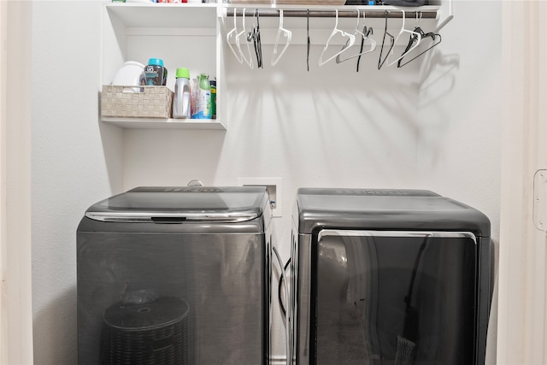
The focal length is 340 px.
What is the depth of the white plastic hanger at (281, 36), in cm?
122.9
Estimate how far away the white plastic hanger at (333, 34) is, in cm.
122.9
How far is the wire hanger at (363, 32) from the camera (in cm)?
127.1
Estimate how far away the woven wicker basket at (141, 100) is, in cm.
126.5
